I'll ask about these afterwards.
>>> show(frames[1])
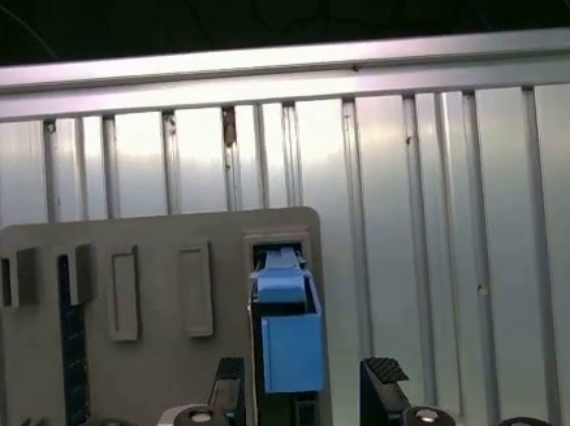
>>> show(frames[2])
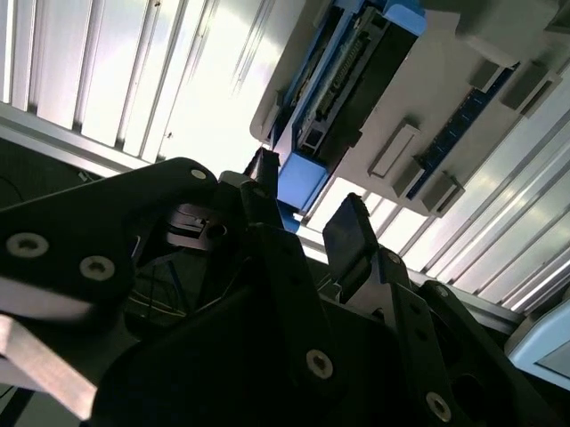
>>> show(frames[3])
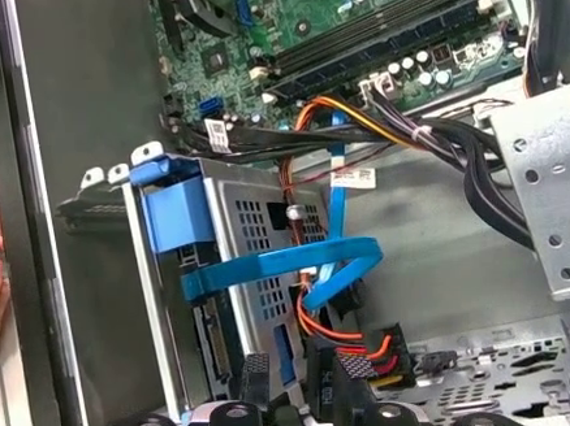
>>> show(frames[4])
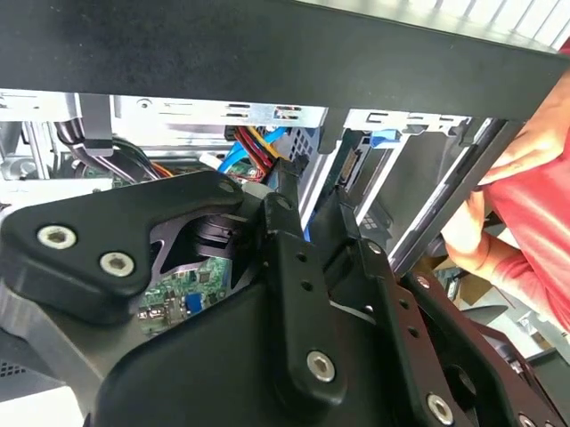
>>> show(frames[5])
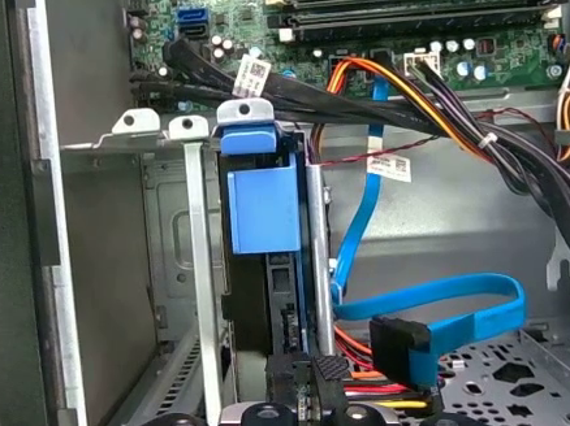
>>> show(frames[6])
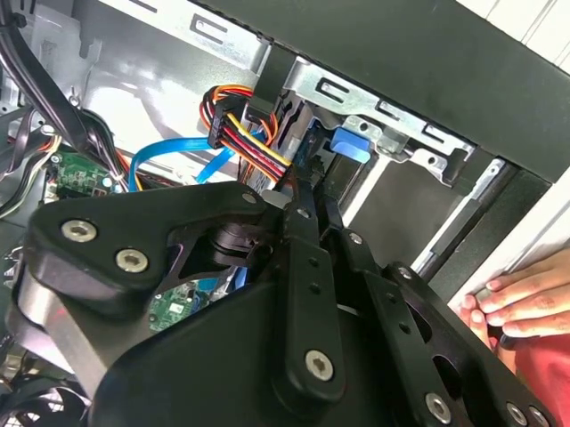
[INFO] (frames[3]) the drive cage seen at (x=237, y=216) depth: 24.2 centimetres
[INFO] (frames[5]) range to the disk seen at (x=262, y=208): 16.1 centimetres
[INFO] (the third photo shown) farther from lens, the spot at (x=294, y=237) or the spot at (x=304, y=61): The spot at (x=304, y=61)
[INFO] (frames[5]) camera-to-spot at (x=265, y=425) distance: 10.4 centimetres
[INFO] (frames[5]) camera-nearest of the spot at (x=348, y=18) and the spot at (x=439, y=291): The spot at (x=439, y=291)
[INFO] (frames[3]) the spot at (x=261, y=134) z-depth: 28.7 centimetres
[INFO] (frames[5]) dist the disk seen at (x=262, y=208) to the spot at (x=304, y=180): 2.0 centimetres
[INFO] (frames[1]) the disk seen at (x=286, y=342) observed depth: 18.0 centimetres
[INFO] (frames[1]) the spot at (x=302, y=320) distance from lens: 18.0 centimetres
